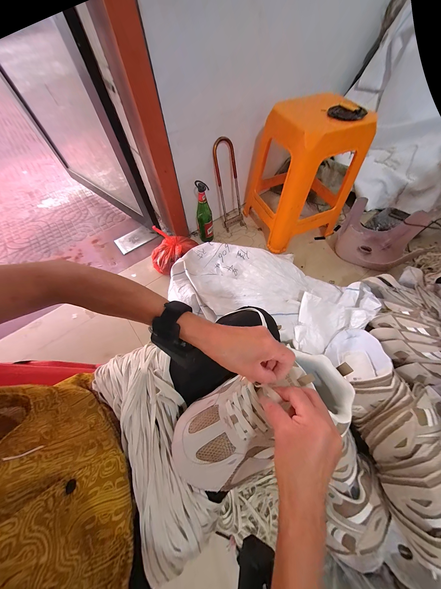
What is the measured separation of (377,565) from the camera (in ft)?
1.374

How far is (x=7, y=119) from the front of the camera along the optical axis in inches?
51.24

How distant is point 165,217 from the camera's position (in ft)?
3.816

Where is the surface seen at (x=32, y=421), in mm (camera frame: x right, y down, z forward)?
(-220, 148, 221)

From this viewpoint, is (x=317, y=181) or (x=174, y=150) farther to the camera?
(x=317, y=181)

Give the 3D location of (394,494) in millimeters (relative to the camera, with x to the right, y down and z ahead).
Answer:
(355, 406, 384)

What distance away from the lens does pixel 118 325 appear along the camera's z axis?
794mm

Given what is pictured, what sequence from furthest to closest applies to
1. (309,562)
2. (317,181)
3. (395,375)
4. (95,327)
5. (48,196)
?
(48,196) > (317,181) > (95,327) > (395,375) > (309,562)

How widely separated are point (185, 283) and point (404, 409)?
0.683m

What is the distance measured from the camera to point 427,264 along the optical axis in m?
0.851

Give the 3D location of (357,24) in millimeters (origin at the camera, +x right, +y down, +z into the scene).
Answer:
(687, -1350, 944)

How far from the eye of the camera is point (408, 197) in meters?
0.975

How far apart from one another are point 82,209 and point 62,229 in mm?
164

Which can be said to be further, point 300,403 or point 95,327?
point 95,327

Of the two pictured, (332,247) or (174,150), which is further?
(332,247)

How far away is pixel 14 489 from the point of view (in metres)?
0.168

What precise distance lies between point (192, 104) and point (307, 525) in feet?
3.380

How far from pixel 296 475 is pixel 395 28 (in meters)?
1.600

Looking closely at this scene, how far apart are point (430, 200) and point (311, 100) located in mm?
835

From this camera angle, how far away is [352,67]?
1097 millimetres

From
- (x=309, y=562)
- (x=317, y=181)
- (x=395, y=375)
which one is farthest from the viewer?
(x=317, y=181)

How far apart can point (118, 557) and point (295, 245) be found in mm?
1032

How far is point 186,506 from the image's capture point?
24.7 cm
